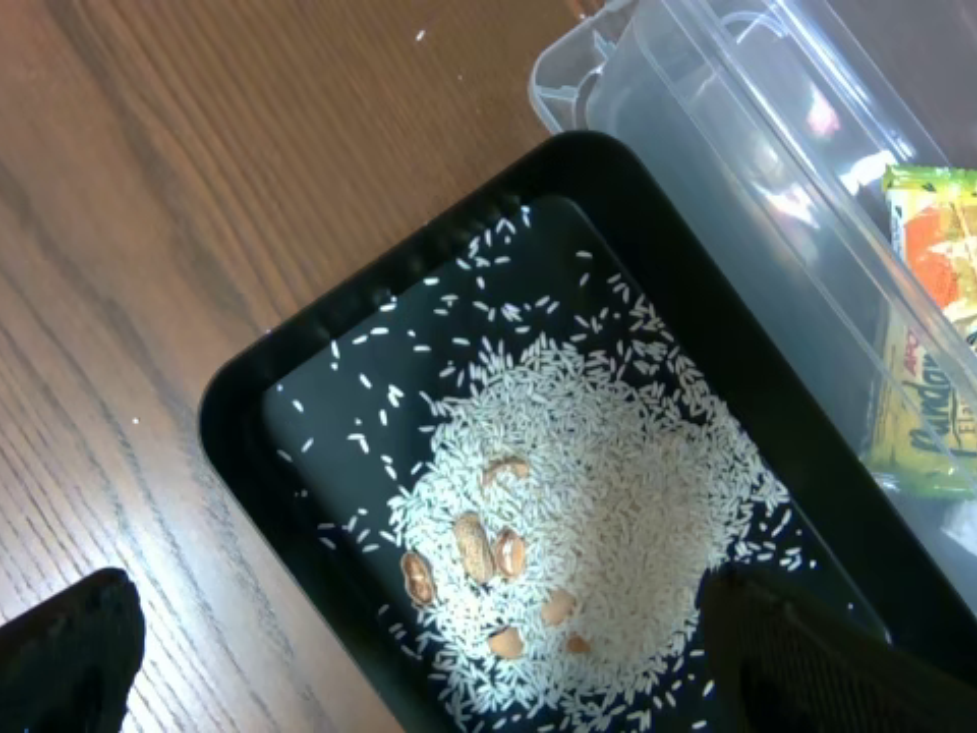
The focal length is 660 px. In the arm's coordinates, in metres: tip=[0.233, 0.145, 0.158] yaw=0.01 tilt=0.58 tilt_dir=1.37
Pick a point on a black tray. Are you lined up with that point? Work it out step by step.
Black tray: pixel (581, 186)
Spot straight below the gripper: (358, 501)
Offset right in the picture ~ 0.088 m
Offset up in the picture ~ 0.127 m
Picture right, in the arm's axes = (cos(yaw), sin(yaw)) = (cos(0.01), sin(0.01)) = (1.000, 0.010)
Picture up, in the arm's axes = (-sin(yaw), cos(yaw)) = (-0.010, 1.000)
Move = offset right * picture right + offset up * picture up = 0.088 * (1.000, 0.010) + 0.127 * (-0.010, 1.000) = (0.087, 0.128) m
Goal = tip + move = (0.233, 0.145) + (0.087, 0.128) = (0.320, 0.273) m
Distance to move = sqrt(0.087**2 + 0.128**2) = 0.155 m
Lined up (within 0.02 m)? 0.155 >= 0.02, so no
